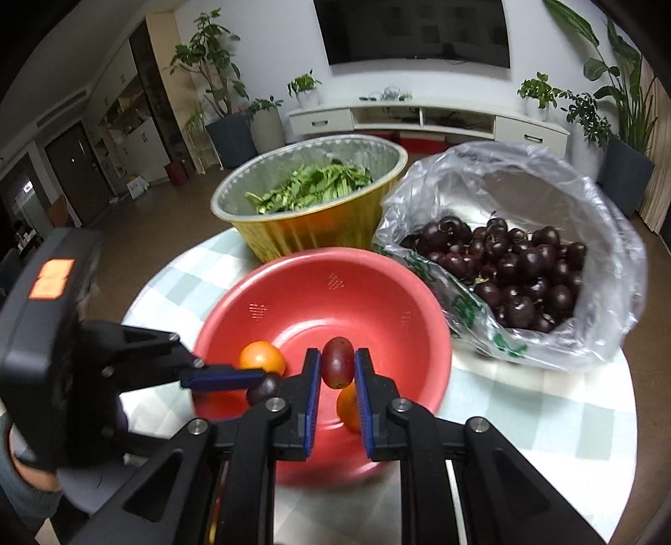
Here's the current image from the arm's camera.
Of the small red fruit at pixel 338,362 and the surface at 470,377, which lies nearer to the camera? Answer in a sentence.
That would be the small red fruit at pixel 338,362.
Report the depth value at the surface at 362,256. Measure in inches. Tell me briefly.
8.7 in from the camera.
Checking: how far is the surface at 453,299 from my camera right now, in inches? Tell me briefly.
Looks like 6.9 in.
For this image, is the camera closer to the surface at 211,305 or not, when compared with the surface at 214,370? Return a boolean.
false
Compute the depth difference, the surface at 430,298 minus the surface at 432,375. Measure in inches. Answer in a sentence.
The surface at 430,298 sits 1.4 in further back.
